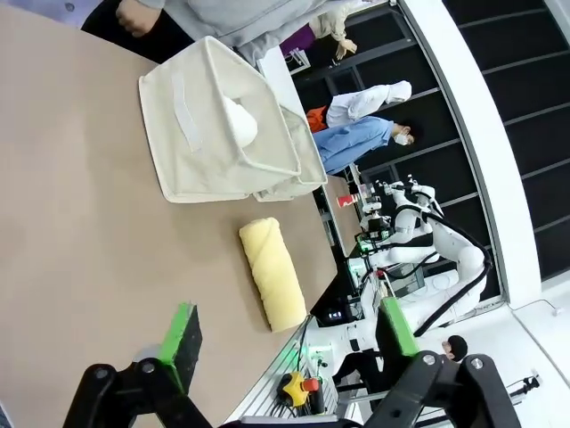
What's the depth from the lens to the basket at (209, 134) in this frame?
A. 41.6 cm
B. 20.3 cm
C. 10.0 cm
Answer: A
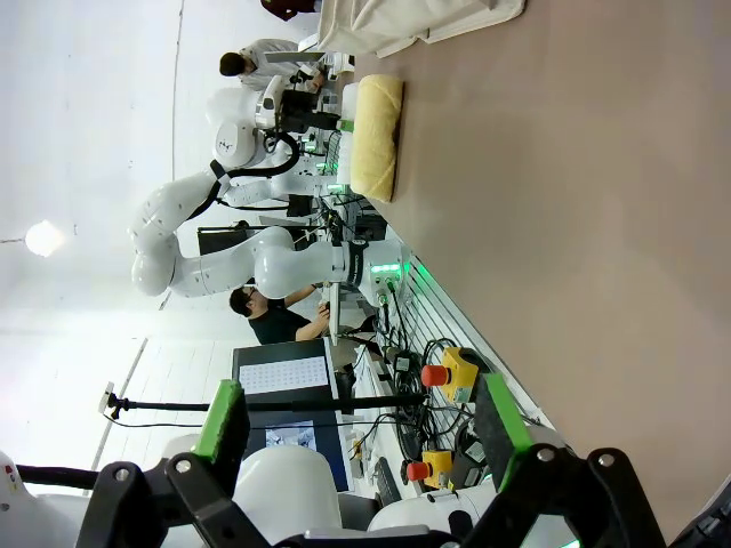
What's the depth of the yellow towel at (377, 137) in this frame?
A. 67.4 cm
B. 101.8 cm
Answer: A
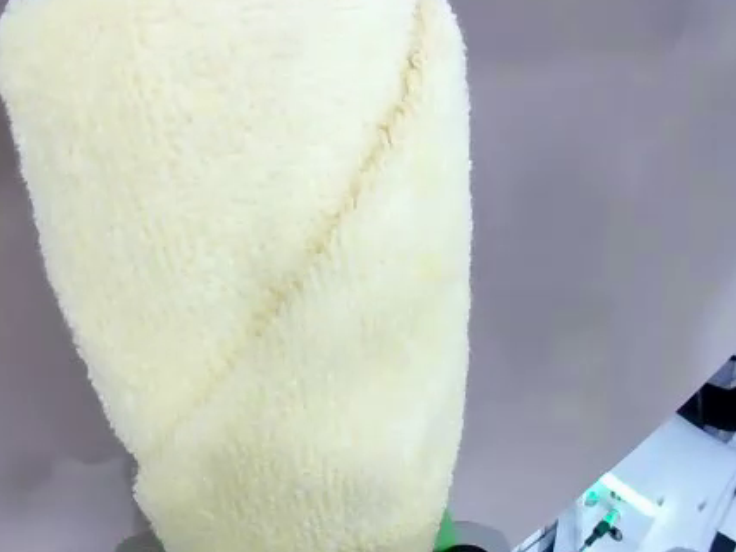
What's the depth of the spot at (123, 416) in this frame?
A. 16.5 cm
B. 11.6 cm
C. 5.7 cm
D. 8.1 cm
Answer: D
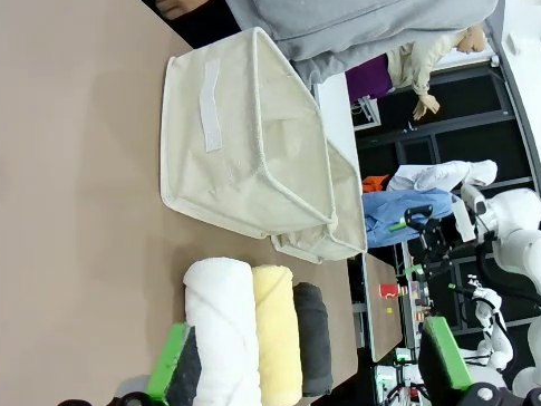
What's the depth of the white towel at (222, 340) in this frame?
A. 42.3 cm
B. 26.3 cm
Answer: A
